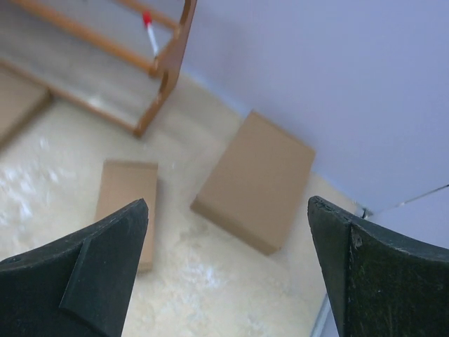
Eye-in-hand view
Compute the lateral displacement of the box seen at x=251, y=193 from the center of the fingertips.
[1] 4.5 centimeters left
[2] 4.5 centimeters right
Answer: 2
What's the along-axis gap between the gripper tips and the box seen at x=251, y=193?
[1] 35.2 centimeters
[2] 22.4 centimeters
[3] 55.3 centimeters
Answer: 2
